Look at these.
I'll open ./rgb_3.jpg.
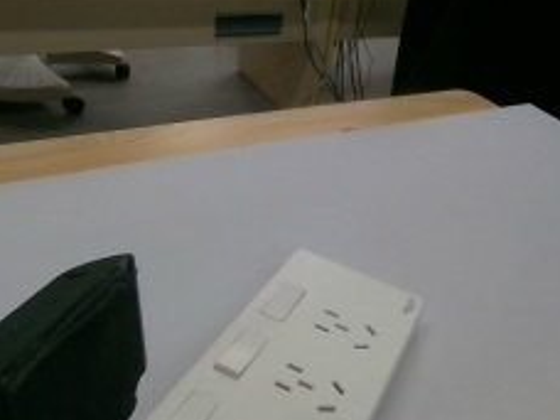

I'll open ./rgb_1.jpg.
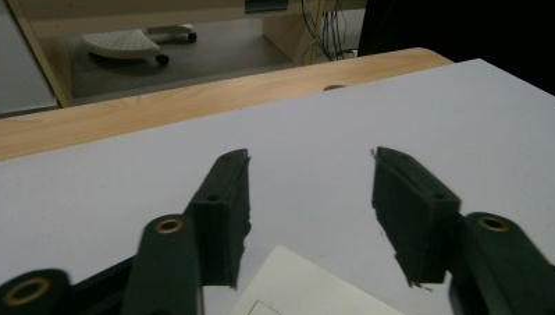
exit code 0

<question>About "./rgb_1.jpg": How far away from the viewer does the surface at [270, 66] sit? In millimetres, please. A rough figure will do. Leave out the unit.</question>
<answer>1776</answer>
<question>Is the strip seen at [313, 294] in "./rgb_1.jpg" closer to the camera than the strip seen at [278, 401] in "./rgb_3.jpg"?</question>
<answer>Yes</answer>
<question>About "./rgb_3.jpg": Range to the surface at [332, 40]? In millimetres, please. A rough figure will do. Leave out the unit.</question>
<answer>1823</answer>
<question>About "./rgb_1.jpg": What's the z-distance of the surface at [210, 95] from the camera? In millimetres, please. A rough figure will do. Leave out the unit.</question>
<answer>372</answer>
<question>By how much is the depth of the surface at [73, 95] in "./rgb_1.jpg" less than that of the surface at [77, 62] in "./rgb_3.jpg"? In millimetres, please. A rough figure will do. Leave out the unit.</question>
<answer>735</answer>
